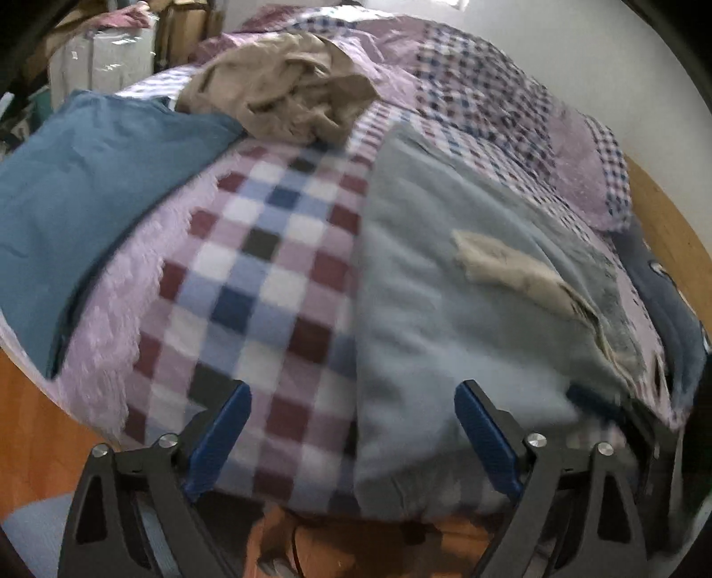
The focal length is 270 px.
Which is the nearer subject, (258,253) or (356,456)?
(356,456)

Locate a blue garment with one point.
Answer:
(85, 187)

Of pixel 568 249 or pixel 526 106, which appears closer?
pixel 568 249

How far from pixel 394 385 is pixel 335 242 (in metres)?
0.105

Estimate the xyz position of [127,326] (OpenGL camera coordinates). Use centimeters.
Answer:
(-14.1, -1.1, -13.1)

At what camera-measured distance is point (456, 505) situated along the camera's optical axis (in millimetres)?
119

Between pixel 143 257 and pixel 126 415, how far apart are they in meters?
0.105

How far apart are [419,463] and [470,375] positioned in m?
0.058

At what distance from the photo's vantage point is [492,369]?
0.492 ft

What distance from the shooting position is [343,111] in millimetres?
220

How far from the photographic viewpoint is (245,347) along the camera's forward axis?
0.482 feet

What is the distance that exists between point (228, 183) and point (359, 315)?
15.0cm

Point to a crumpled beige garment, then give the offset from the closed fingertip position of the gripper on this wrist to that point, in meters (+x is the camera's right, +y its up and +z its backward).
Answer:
(285, 98), offset (-0.065, 0.246, -0.079)

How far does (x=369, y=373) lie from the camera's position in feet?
0.444

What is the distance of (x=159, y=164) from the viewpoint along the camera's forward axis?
16.6 centimetres

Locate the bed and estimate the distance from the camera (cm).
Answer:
(267,276), 16.3 cm

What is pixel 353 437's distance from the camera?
14.4 cm

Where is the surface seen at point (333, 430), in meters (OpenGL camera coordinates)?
(-0.009, -0.069, -0.143)

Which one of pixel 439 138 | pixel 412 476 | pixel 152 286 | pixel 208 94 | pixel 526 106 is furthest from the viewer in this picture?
pixel 526 106

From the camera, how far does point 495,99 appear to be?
0.604 m
